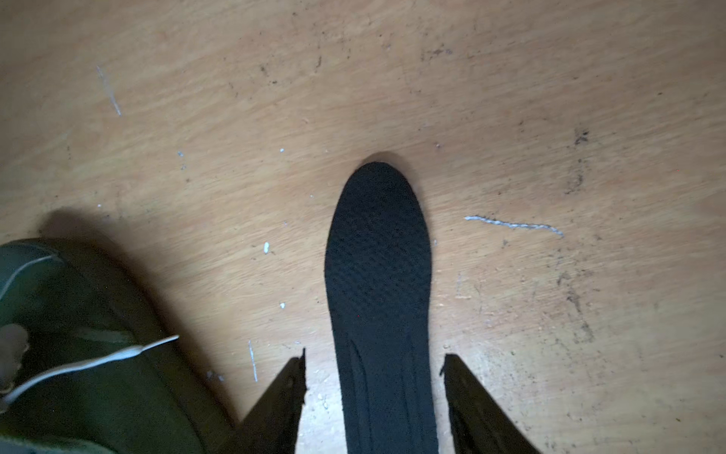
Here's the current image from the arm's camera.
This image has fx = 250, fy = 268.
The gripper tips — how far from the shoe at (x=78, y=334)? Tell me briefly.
Roughly 210 millimeters.
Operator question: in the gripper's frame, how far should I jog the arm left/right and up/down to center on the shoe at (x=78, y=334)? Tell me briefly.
Move 195 millimeters to the left and 50 millimeters down.
